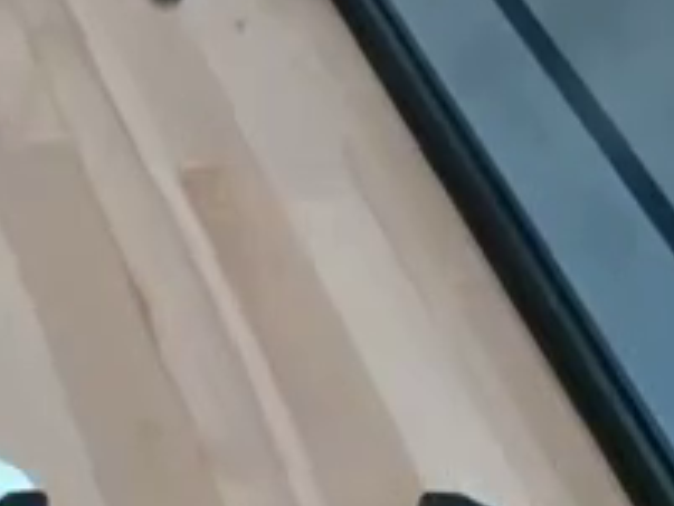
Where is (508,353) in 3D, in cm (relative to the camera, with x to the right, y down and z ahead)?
(8.0, 5.0, 55.1)

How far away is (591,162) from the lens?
82.73 inches

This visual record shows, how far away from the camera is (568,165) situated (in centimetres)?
206.9

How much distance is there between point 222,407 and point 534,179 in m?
1.60

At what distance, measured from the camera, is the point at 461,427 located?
20.12 inches

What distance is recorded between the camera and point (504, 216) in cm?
58.5

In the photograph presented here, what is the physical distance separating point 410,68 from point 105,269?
231 millimetres

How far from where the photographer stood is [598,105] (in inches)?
87.28

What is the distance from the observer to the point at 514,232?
0.58 meters

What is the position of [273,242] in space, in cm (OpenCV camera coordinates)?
(-3.2, -0.4, 53.4)

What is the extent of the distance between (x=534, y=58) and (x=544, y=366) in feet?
5.75

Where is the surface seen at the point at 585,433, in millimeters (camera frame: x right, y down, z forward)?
(114, 87, 539)

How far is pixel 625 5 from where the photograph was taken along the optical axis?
8.110 ft

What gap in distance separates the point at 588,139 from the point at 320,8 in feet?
5.09

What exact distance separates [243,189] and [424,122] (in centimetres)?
12.1

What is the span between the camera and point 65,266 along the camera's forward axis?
47.7cm

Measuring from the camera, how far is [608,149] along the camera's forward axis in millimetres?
2147
